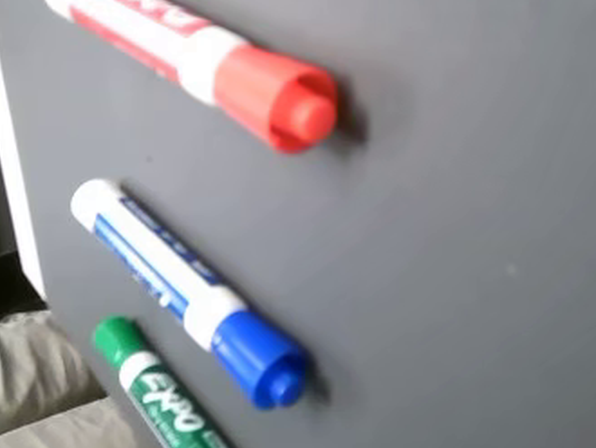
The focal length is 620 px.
In this image, the depth of point (531, 112) is roughly 85 millimetres.
From the viewpoint of this photo, point (363, 167) is 116 millimetres away.
A straight line from point (562, 430) to point (358, 443) would be 62 millimetres long.
In camera coordinates, point (562, 430) has a depth of 100 millimetres.
From the lens, point (474, 223) is about 99 millimetres away.
